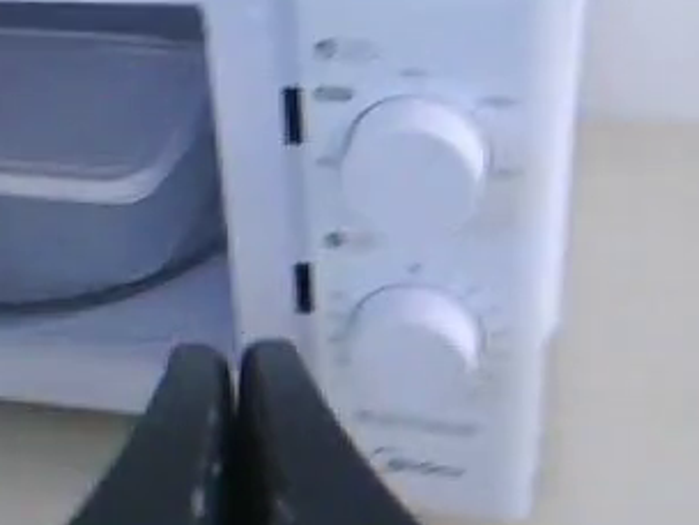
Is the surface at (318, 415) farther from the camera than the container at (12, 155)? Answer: No.
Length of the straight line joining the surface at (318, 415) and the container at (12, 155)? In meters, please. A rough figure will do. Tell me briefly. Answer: The estimated distance from the container at (12, 155) to the surface at (318, 415) is 0.45 m.
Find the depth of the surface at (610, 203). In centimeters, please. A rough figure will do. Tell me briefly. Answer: The camera sees the surface at (610, 203) at a depth of 67 cm.
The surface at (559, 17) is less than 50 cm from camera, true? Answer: Yes.
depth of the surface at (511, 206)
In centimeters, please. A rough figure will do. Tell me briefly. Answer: The distance between the lens and the surface at (511, 206) is 38 cm.
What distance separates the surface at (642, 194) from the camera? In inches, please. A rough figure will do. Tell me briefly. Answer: From where the picture was taken, the surface at (642, 194) is about 27 in away.
